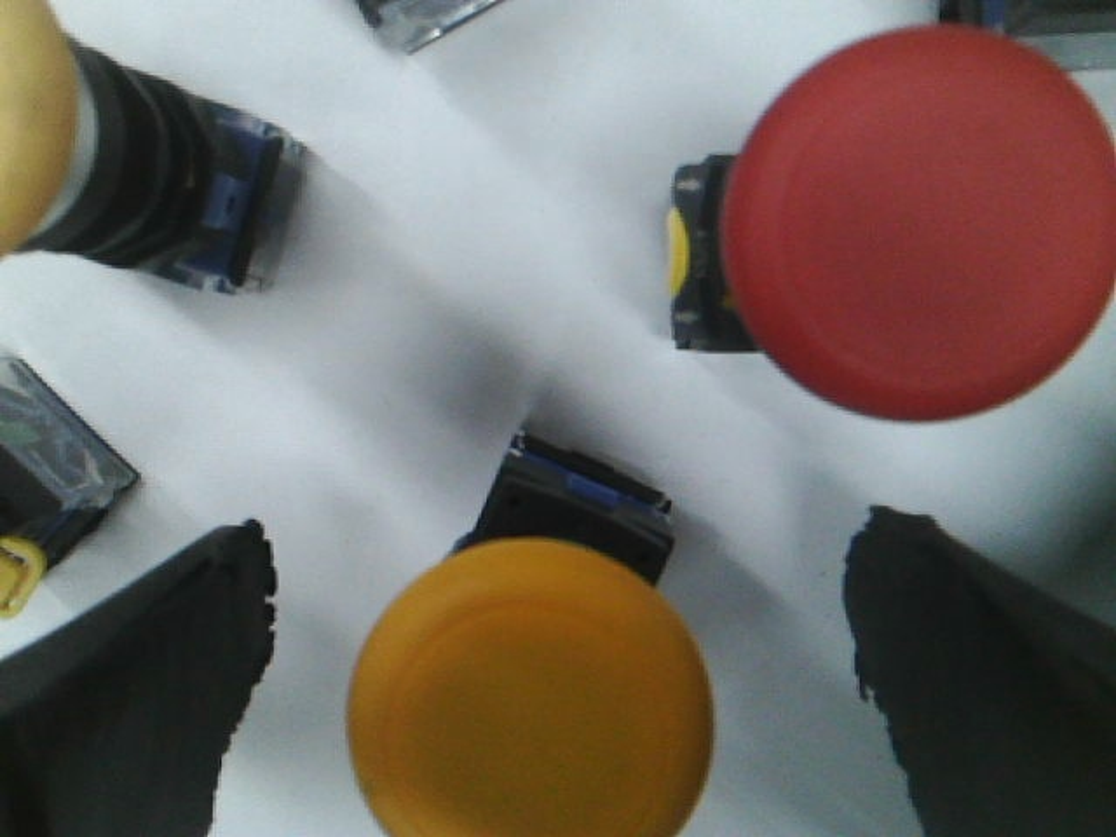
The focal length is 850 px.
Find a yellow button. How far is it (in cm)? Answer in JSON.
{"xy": [529, 698], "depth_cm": 8.7}
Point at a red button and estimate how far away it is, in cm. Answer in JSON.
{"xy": [919, 217], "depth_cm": 8.2}
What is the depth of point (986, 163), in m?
0.08
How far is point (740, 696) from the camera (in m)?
0.16
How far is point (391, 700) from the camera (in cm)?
8.8
